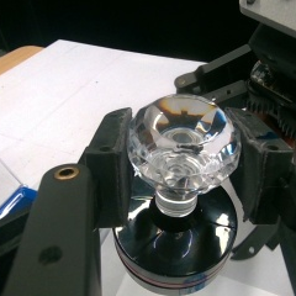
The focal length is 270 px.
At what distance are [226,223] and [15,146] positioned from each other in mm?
286

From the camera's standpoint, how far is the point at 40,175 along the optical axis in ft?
0.929

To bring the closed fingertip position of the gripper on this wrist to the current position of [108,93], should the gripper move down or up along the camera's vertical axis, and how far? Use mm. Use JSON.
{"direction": "up", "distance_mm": 77}

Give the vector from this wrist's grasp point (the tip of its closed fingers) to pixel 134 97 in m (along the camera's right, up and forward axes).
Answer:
(-0.029, 0.068, 0.282)

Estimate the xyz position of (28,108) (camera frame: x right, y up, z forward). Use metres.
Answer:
(-0.164, 0.055, 0.380)

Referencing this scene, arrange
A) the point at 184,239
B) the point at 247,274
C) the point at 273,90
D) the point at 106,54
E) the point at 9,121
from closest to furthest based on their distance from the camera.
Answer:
the point at 184,239, the point at 273,90, the point at 247,274, the point at 9,121, the point at 106,54

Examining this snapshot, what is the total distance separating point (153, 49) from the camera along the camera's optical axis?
2.900ft

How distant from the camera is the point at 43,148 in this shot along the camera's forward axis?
0.315m

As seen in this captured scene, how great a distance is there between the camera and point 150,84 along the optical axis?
418mm

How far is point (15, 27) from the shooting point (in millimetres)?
1248

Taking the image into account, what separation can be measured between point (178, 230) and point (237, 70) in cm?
11.7

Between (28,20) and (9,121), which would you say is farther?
(28,20)

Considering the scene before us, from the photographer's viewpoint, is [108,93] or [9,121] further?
[108,93]

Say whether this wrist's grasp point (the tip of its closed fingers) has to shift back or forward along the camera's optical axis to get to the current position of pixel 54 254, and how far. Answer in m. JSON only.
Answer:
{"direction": "back", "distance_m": 0.053}

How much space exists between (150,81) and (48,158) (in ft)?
0.663

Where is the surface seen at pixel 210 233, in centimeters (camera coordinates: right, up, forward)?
(2.4, -3.3, 10.2)

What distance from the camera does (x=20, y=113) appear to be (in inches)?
14.52

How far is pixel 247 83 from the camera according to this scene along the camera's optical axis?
16.5cm

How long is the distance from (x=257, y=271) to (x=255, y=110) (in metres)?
0.124

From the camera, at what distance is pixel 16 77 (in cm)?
44.7

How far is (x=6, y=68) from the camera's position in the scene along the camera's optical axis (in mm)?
504

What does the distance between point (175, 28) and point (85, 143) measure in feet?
2.034

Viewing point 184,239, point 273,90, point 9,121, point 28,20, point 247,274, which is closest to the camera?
point 184,239

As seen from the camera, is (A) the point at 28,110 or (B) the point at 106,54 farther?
(B) the point at 106,54

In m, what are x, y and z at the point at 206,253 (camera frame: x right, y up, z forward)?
(0.022, -0.039, 0.099)

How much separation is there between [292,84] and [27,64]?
1.492 ft

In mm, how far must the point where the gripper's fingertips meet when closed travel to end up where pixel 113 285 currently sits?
145
